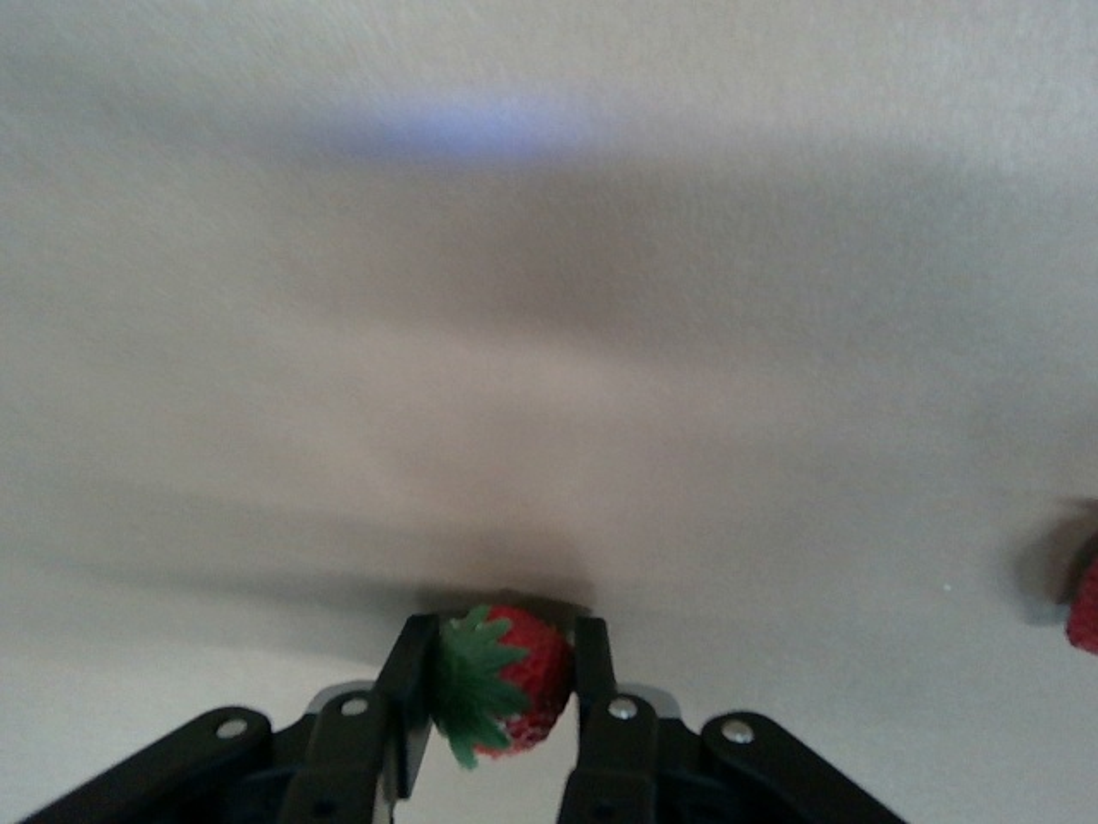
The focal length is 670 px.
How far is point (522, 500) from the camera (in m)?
0.143
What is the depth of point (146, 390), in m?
0.130
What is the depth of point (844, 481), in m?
0.142
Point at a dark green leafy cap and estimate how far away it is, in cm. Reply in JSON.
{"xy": [465, 680], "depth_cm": 13.8}
